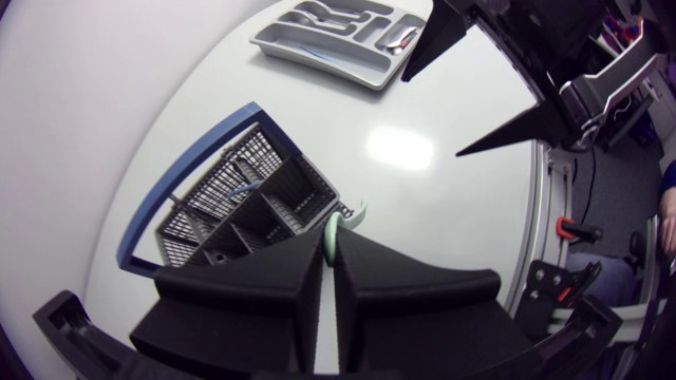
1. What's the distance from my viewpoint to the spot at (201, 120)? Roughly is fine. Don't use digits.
Nineteen inches.
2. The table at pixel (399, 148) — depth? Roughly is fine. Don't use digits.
Fifteen inches.
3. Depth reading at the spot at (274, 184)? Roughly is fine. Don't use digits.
Eleven inches.
